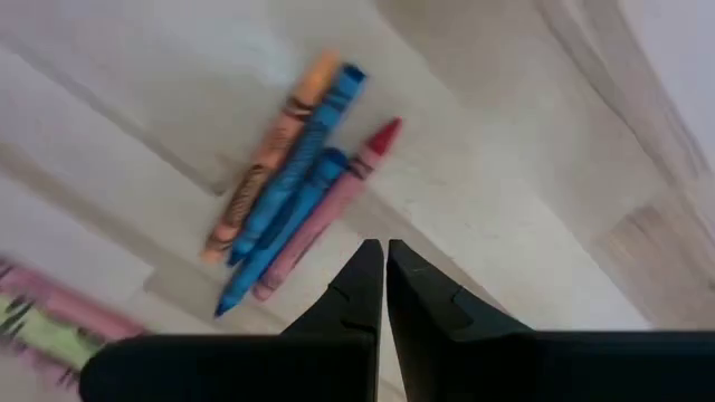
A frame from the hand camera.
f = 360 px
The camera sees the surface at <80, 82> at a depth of 12.4 centimeters.
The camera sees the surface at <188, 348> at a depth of 3.4 centimeters.
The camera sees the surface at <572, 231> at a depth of 15.5 centimeters.
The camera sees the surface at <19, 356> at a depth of 16.8 centimeters.
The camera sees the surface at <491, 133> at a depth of 13.7 centimeters.
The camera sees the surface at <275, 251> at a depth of 14.4 centimeters.
